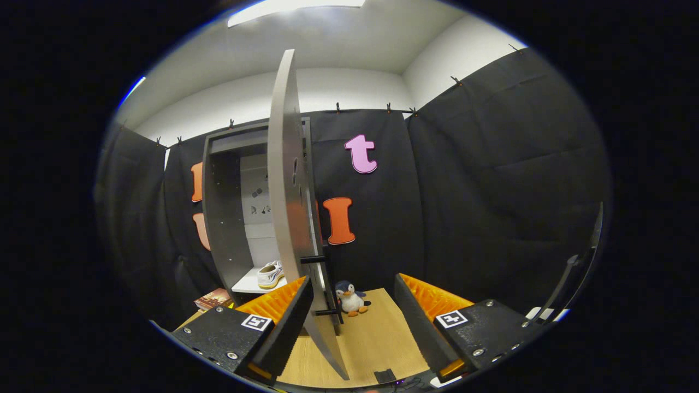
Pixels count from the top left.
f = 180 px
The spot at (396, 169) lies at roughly 109.5cm from the camera.
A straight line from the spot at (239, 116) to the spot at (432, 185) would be 156.3cm long.
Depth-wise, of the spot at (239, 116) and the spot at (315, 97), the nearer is the spot at (239, 116).
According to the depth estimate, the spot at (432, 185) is 102.0cm from the camera.
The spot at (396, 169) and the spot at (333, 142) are 43.6cm apart.
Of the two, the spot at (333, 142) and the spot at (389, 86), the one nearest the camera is the spot at (333, 142).
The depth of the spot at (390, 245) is 107.5cm.
